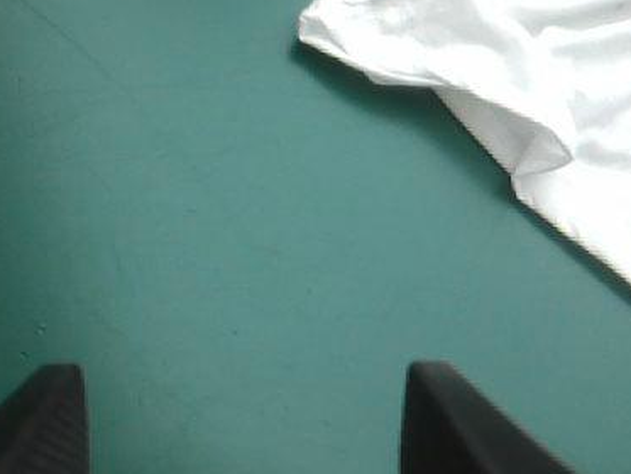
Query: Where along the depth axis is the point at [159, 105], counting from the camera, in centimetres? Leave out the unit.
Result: 42.0
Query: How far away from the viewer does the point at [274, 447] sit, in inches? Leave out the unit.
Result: 14.8
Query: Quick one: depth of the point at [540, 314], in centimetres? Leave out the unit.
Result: 42.0
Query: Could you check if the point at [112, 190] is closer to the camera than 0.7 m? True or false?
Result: True
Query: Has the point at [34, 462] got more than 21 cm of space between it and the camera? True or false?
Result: False
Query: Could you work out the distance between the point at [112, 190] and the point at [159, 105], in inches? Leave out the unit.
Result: 2.1
